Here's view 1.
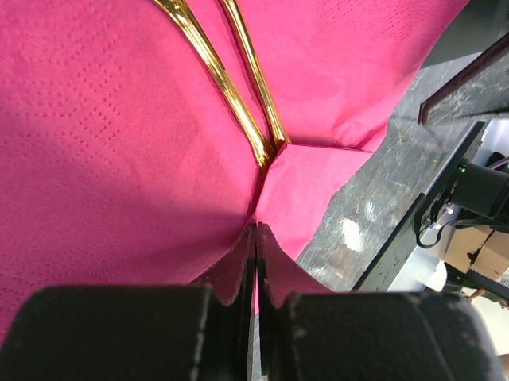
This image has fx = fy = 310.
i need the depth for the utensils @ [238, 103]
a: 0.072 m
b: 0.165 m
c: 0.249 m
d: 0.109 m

d: 0.109 m

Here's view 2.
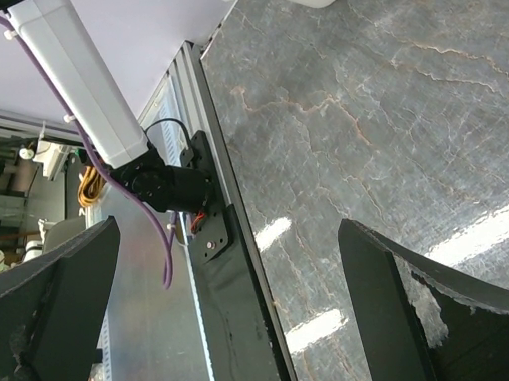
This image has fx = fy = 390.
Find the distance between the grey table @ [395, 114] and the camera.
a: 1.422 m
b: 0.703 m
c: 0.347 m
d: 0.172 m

c: 0.347 m

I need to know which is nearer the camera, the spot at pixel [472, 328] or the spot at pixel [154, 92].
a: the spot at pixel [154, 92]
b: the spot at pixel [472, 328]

b: the spot at pixel [472, 328]

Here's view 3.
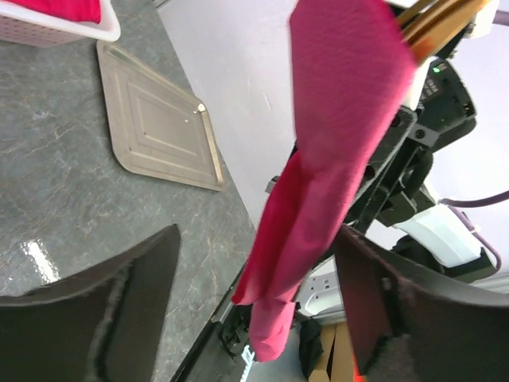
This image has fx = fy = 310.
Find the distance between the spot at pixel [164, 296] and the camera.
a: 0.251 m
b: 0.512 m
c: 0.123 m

c: 0.123 m

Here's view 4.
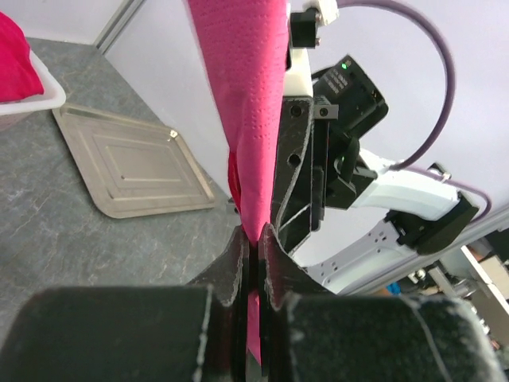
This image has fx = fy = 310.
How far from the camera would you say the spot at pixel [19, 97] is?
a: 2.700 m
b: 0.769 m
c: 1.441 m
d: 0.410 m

d: 0.410 m

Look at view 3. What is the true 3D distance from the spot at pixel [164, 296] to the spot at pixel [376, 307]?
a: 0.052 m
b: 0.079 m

b: 0.079 m

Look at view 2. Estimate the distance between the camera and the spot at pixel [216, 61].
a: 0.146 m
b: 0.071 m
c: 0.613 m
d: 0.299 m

c: 0.613 m

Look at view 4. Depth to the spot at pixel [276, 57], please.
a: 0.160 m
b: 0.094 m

b: 0.094 m

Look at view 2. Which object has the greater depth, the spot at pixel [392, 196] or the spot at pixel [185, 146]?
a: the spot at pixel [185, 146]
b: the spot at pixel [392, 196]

a: the spot at pixel [185, 146]

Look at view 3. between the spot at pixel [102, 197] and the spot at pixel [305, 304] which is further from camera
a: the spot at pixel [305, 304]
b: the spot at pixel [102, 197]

a: the spot at pixel [305, 304]

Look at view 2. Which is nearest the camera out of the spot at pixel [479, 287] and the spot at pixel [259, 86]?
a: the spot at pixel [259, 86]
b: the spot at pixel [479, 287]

b: the spot at pixel [479, 287]

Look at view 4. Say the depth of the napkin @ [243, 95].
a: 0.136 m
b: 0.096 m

b: 0.096 m

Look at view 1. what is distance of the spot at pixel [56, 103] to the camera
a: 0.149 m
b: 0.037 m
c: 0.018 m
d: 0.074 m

d: 0.074 m

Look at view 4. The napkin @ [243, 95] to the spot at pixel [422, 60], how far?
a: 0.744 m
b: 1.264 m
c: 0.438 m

a: 0.744 m

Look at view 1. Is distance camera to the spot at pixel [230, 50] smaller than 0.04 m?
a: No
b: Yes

a: No

